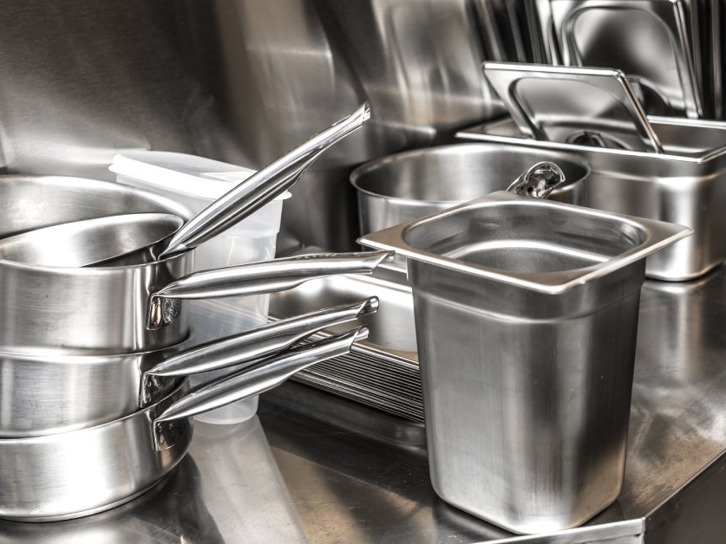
how wide the gastronorm container located at column 527, row 351 is, in cm?
Maybe 15cm.

For the deep rectangular pan located at column 660, row 184 and the gastronorm container located at column 527, row 351, whose distance to the camera is larger?
The farther one is the deep rectangular pan.

How far from the camera would you say the stacked pan located at column 83, row 351 is, in cm?
Roughly 103cm.

which one is more distant the stainless steel saucepan located at column 69, row 293 or the white plastic container located at column 214, row 250
The white plastic container lies farther out.

Sanity check: how long is the white plastic container located at column 214, row 250 really, in cm?
close to 22cm

